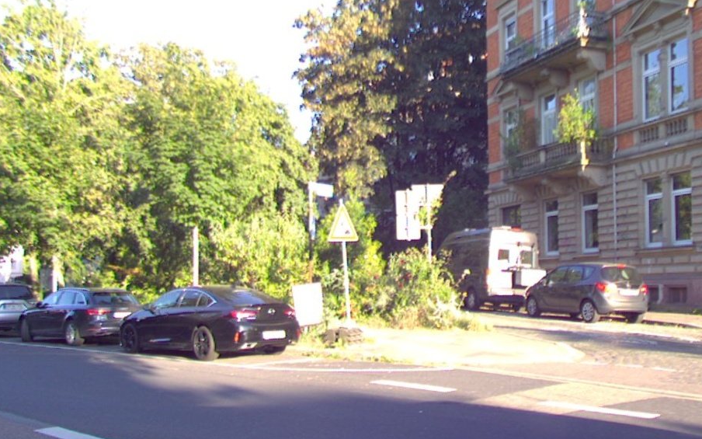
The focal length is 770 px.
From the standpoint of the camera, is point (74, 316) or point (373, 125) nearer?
point (74, 316)

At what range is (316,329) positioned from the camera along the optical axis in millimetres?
16513

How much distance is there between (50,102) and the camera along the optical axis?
26.3 metres

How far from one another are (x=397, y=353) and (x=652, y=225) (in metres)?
13.3

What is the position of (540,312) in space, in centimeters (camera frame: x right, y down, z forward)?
(528, 252, 2114)

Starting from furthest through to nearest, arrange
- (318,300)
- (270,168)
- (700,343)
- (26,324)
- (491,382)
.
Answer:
(270,168) → (26,324) → (318,300) → (700,343) → (491,382)

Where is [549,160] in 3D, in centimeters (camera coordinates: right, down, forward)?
(684, -197, 2643)

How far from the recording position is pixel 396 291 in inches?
799

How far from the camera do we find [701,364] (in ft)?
36.0

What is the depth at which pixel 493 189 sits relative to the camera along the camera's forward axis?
3224 centimetres

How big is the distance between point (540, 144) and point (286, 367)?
17.8 metres

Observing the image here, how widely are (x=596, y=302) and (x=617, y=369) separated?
9.21 meters

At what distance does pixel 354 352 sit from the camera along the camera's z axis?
14447 millimetres

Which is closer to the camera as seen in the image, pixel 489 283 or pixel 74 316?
pixel 74 316

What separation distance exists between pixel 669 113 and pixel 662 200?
3064mm

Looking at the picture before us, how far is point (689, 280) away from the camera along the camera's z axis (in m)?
21.3

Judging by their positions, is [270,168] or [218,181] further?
[270,168]

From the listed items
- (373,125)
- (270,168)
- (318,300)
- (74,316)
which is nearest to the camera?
(318,300)

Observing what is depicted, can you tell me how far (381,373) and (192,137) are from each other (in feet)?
35.0

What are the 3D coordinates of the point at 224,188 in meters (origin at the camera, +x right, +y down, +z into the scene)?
(-3.25, -0.76, 20.35)

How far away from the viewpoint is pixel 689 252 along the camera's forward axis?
2141 centimetres

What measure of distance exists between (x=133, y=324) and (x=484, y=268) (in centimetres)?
1195

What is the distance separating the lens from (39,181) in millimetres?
26539
